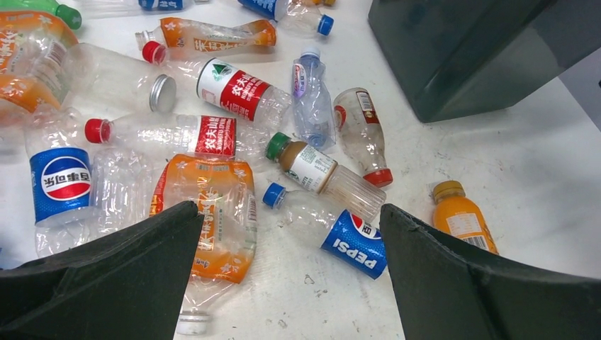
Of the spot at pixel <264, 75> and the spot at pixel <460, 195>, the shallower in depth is the spot at pixel <460, 195>.
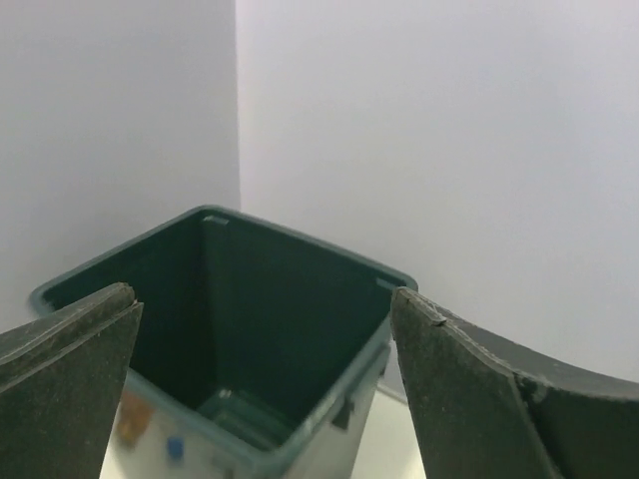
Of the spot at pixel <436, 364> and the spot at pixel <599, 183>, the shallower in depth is the spot at pixel <436, 364>.
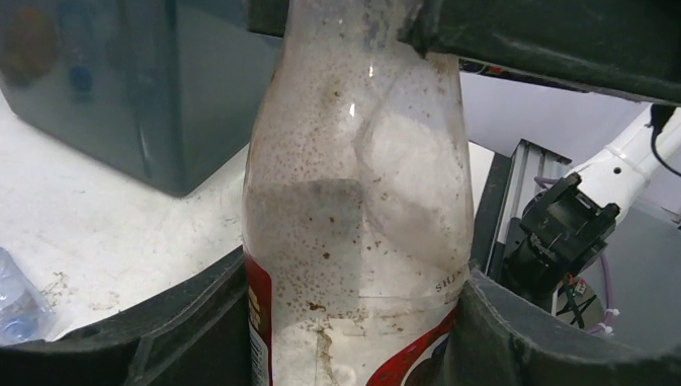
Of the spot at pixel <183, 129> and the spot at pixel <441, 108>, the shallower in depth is the spot at pixel <441, 108>.
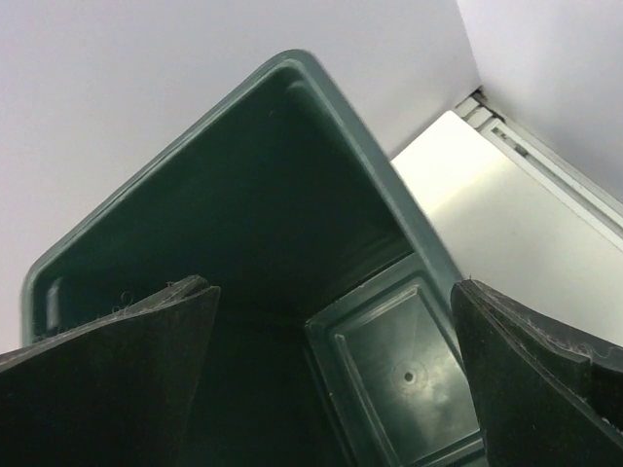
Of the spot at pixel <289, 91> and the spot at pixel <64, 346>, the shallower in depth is the spot at pixel <64, 346>.
